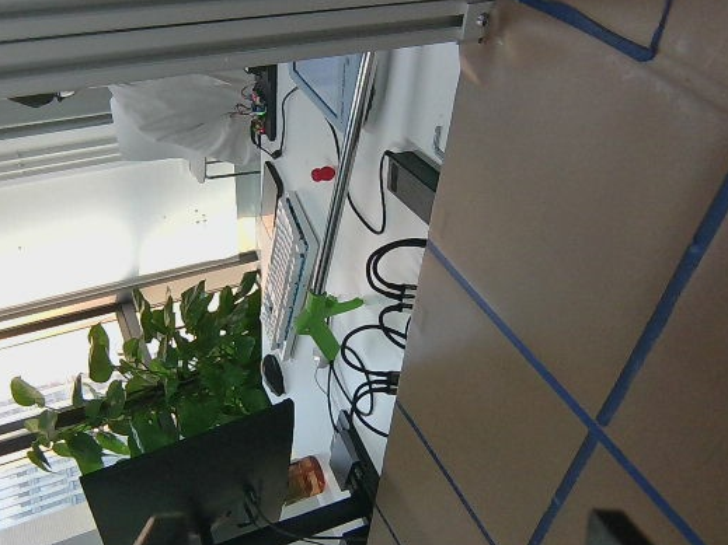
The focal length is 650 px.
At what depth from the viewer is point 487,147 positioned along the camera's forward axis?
51.8 cm

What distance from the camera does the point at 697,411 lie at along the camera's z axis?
39.5 centimetres

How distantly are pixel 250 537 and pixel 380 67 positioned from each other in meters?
0.783

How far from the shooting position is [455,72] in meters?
0.664

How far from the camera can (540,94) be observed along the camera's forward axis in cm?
45.3

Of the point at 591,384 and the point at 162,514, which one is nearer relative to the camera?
the point at 591,384

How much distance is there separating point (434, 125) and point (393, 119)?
0.087 meters

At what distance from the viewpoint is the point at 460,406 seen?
0.651 m

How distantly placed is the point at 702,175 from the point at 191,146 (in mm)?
1352

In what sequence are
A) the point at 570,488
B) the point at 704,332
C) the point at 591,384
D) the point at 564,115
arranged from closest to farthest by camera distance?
1. the point at 704,332
2. the point at 564,115
3. the point at 591,384
4. the point at 570,488

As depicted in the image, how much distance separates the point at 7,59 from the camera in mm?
340

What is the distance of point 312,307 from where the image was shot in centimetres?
93.2

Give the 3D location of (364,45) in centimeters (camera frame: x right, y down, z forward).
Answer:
(0.0, -15.0, 43.7)

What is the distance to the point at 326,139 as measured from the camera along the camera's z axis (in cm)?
96.9

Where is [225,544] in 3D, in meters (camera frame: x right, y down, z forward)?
(-0.233, 0.457, 1.073)

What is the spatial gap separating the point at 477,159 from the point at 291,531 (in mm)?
811

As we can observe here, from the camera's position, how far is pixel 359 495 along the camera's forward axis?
115.3cm

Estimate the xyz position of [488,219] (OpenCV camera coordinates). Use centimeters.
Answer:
(10.1, -4.3, 53.8)

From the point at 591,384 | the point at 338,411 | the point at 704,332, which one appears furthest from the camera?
the point at 338,411

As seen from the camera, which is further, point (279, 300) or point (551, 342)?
point (279, 300)

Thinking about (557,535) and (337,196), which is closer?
(557,535)

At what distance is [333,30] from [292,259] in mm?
764

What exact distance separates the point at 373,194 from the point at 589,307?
1.514ft
